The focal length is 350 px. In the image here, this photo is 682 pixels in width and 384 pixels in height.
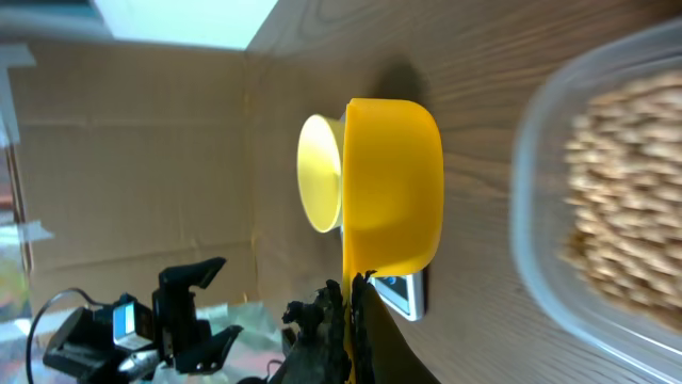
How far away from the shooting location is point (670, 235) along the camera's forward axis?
0.124 meters

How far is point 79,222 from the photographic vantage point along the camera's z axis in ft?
3.095

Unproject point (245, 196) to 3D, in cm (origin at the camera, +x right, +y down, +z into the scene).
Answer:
(-29.7, 2.2, 111.8)

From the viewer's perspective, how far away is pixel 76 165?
0.923m

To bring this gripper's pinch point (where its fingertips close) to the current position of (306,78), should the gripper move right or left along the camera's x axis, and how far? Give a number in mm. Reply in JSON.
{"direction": "left", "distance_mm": 54}

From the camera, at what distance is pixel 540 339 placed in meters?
0.235

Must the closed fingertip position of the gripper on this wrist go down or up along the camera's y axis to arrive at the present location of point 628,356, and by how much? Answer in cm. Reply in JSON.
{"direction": "down", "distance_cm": 5.6}

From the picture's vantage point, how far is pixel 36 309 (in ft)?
3.048

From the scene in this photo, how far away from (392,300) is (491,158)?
19.1 cm

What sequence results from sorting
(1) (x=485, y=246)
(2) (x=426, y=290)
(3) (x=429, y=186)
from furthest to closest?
(2) (x=426, y=290) → (1) (x=485, y=246) → (3) (x=429, y=186)

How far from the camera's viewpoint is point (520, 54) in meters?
0.232

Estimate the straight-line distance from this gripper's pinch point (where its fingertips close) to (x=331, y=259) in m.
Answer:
0.470

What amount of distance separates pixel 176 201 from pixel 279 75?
545mm

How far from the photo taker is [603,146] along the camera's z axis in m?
0.145

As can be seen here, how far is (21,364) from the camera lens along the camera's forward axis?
0.923 meters

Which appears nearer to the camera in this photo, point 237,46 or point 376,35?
point 376,35

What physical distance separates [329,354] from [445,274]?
276mm

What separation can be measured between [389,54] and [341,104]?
0.412ft

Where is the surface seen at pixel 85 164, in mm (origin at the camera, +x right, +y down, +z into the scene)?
(-685, -69, 932)

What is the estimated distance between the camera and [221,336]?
41.3 cm

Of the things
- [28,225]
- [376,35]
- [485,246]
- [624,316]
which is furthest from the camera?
[28,225]

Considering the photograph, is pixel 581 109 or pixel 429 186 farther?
pixel 581 109

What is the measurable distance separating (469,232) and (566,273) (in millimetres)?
134

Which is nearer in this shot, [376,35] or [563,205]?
[563,205]

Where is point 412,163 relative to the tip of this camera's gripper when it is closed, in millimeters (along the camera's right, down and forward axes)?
(24, -43, 14)

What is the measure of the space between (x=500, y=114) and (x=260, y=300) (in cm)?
108.4

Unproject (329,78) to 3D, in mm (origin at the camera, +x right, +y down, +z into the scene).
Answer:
(-12, -165, 513)
